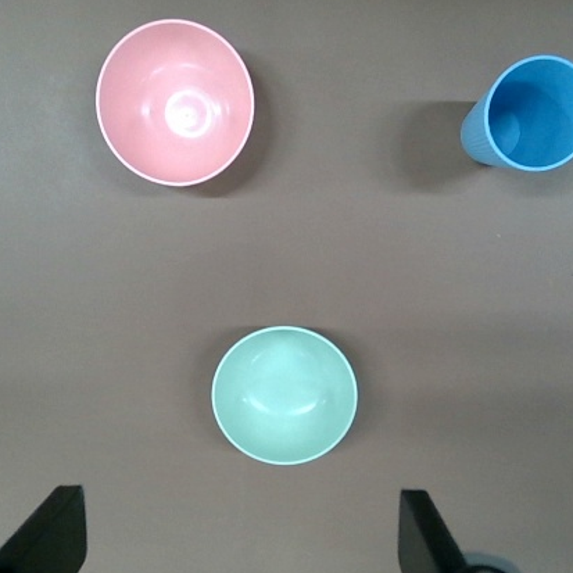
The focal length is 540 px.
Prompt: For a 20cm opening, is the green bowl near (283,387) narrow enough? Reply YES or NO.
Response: YES

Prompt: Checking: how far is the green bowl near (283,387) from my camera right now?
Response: The depth is 54.9cm.

